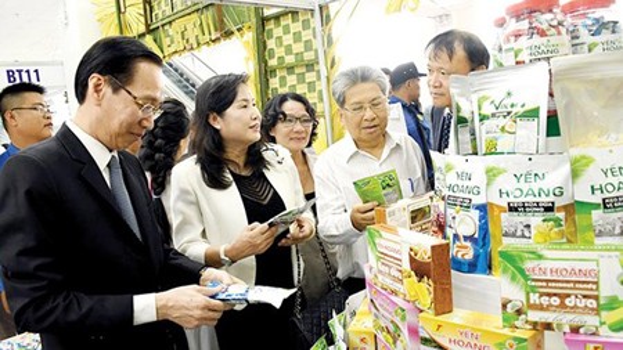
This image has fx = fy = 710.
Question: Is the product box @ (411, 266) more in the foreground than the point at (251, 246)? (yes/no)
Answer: Yes

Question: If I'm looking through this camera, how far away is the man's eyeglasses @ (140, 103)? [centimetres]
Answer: 189.1cm

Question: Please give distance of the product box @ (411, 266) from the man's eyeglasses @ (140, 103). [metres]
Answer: 0.875m

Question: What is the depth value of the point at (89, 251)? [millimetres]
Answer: 1781mm

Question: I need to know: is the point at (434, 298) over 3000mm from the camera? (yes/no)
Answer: No

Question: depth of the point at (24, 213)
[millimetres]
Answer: 1694mm

